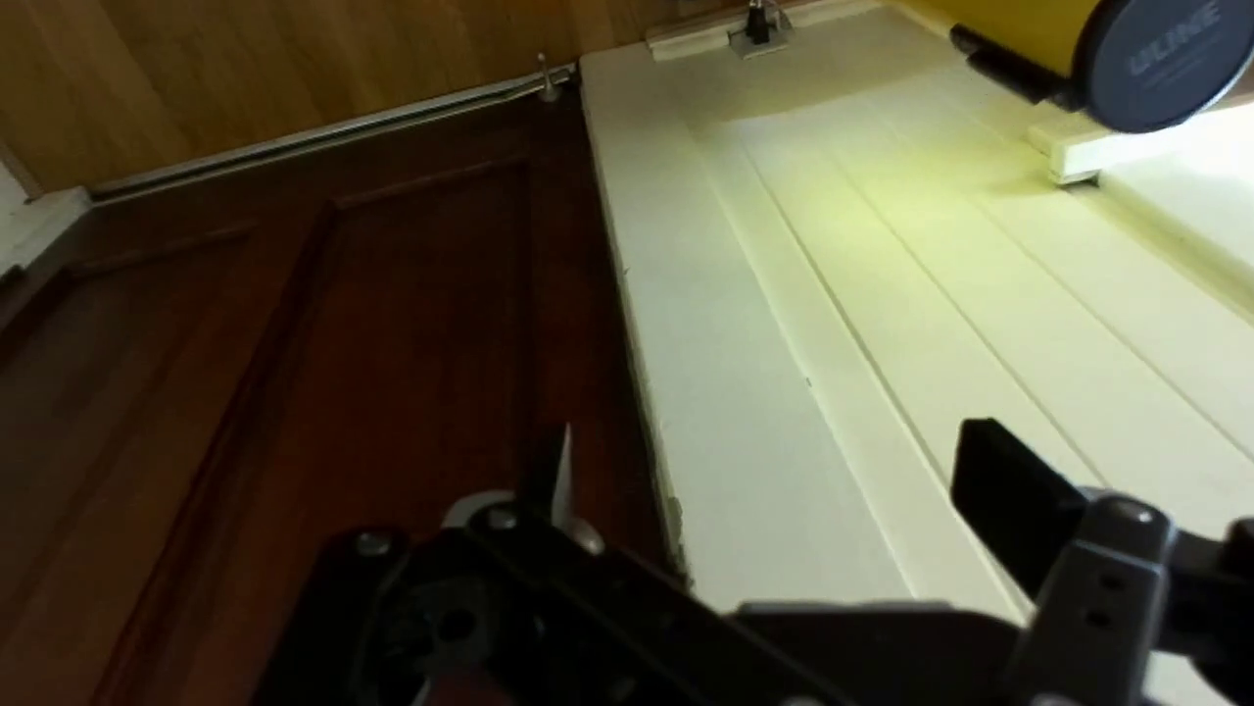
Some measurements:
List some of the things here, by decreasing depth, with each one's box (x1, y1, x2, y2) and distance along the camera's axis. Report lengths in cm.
- dark brown wooden door: [0, 96, 664, 705]; 71.3 cm
- yellow Uline tape measure: [920, 0, 1254, 132]; 25.9 cm

